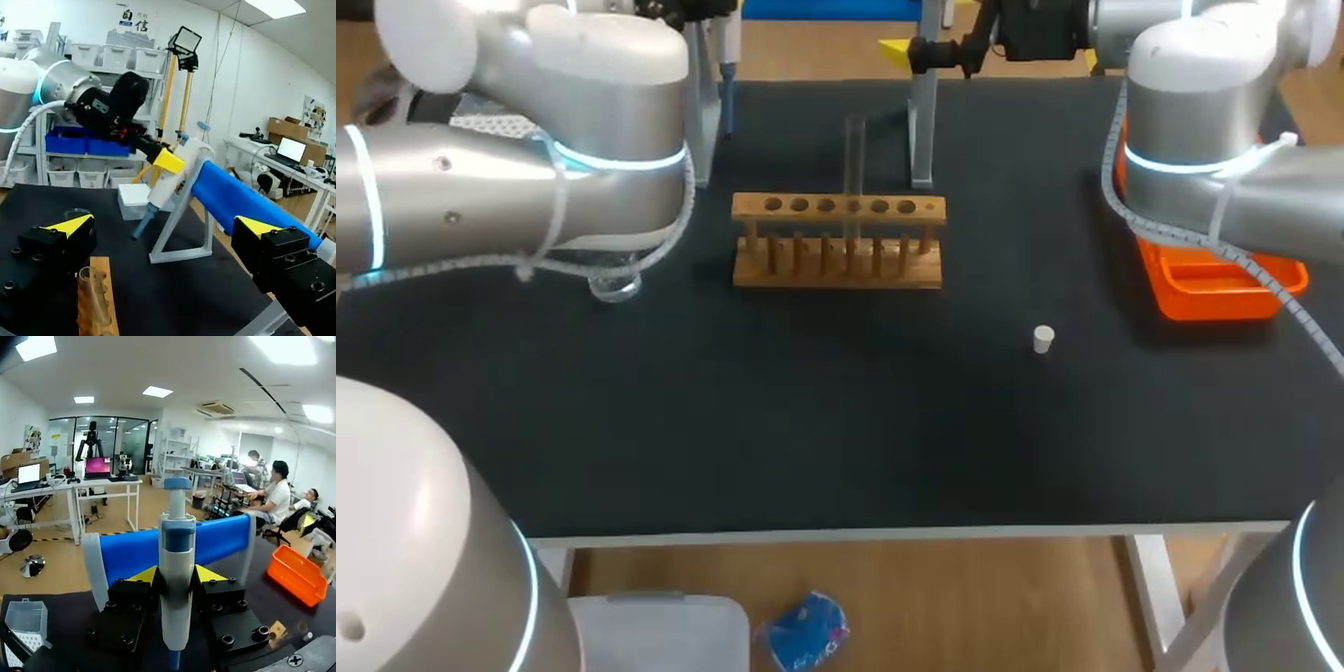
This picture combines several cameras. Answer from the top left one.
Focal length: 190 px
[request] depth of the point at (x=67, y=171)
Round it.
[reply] approximately 185 cm
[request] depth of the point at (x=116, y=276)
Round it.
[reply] approximately 37 cm
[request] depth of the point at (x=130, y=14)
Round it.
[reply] approximately 180 cm
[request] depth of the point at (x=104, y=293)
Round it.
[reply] approximately 25 cm
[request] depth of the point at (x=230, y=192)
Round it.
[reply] approximately 28 cm
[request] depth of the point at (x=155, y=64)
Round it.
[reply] approximately 168 cm
